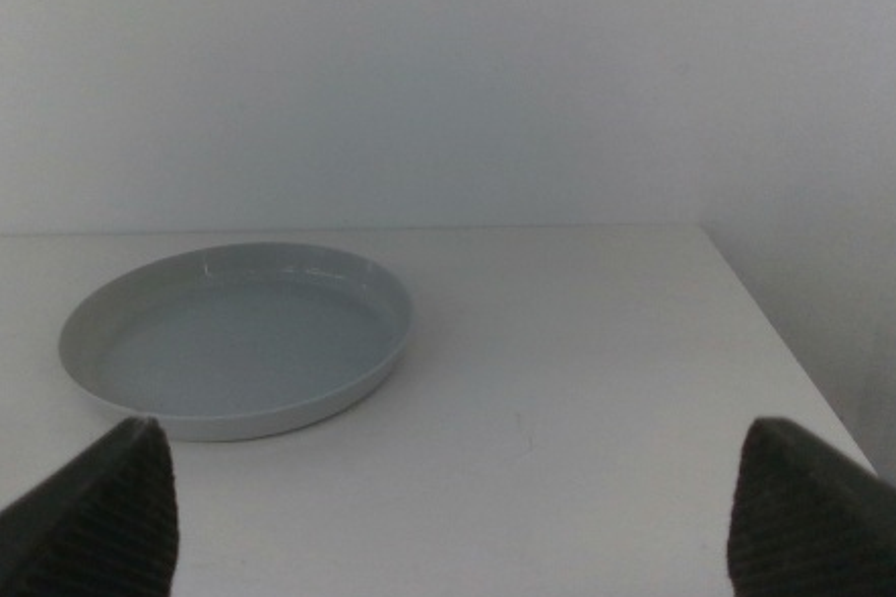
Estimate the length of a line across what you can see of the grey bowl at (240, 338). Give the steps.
Real span ~ 18.2 cm
Edges: (63, 363), (409, 320)
Span in the image = sqrt((409 - 63)**2 + (363 - 320)**2) = 349 px
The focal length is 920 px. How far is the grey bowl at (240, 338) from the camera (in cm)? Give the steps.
Distance = focal length * real span / span in the image = 920 * 18.2 / 349 = 48.0 cm
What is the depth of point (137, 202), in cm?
64.1
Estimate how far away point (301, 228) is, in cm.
65.2
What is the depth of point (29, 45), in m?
0.593
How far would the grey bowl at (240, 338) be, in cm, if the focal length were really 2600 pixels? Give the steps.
Distance = focal length * real span / span in the image = 2600 * 18.2 / 349 = 135.6 cm
